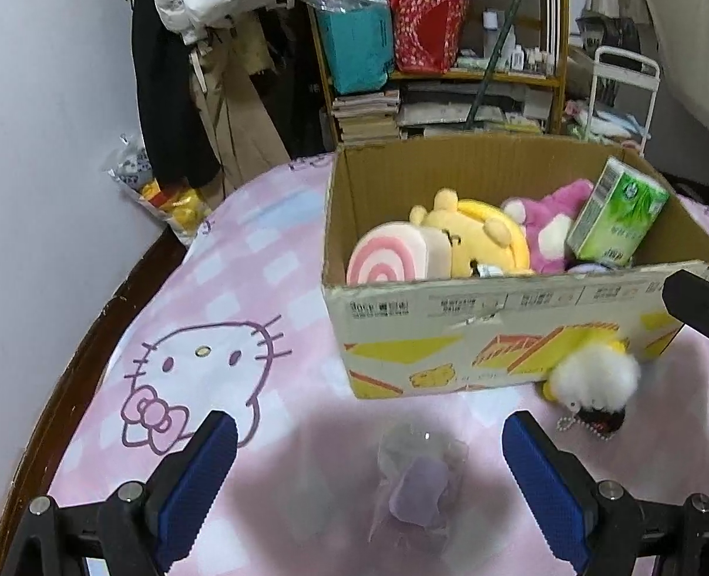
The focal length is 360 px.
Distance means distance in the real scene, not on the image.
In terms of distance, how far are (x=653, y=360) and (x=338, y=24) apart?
942 millimetres

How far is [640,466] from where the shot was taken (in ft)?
0.532

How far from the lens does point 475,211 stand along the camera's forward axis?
0.766 ft

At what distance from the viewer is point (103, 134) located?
807mm

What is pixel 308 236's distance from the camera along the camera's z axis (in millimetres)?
373

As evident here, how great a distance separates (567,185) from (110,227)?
114.1 cm

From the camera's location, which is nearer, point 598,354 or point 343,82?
point 598,354

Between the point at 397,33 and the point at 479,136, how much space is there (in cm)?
80.5

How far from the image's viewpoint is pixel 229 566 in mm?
164

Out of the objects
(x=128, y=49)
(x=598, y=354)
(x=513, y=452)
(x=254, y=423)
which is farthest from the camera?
(x=128, y=49)

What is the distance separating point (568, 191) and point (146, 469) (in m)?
0.396

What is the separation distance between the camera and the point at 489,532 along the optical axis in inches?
6.40

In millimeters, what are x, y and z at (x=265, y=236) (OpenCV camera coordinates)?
(-100, -58, 397)

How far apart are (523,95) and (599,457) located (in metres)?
1.058

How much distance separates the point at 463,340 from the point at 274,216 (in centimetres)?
31.0

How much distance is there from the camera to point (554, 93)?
0.831 metres

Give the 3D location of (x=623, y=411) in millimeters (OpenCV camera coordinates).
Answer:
(166, 74, 169)

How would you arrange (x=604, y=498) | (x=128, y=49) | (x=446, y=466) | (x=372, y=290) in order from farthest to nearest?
(x=128, y=49) > (x=446, y=466) > (x=372, y=290) > (x=604, y=498)

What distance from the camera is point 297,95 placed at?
103.6cm

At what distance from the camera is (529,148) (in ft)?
0.786

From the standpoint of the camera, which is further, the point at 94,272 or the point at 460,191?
the point at 94,272

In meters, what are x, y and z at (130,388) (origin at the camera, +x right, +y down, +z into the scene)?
(-0.208, 0.088, 0.278)

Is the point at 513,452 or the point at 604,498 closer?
the point at 604,498
